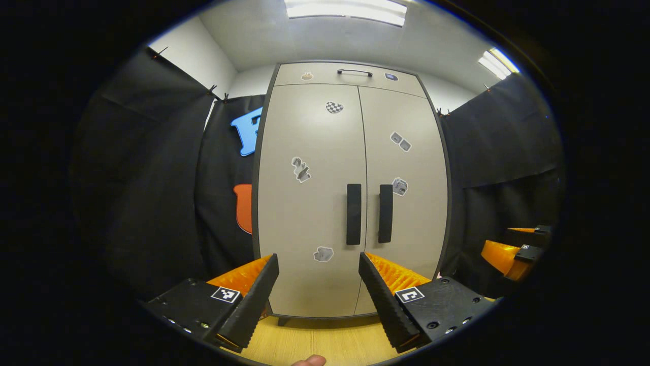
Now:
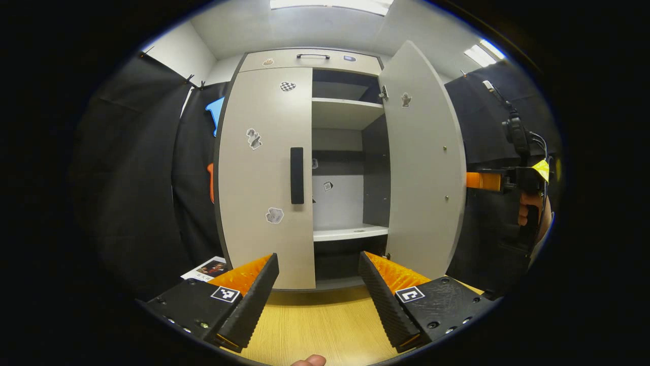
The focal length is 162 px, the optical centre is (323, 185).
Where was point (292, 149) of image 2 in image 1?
[349, 186]
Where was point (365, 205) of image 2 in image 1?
hidden
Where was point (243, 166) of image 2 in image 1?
[288, 200]
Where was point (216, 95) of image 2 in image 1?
[241, 109]
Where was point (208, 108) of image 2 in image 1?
[233, 123]
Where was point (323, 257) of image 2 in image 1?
hidden
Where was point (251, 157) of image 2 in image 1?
[297, 190]
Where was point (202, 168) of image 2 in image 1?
[228, 188]
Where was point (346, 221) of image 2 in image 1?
hidden
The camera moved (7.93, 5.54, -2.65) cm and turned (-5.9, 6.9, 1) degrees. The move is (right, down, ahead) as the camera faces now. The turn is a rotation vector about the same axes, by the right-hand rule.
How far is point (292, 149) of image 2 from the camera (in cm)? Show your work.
Match in image 1: (349, 186)
Lens distortion: too large to triangulate
Depth ≈ 34.5 cm
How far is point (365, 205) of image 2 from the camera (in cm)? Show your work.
Match in image 1: hidden, so can't triangulate
Depth ≈ 69.0 cm
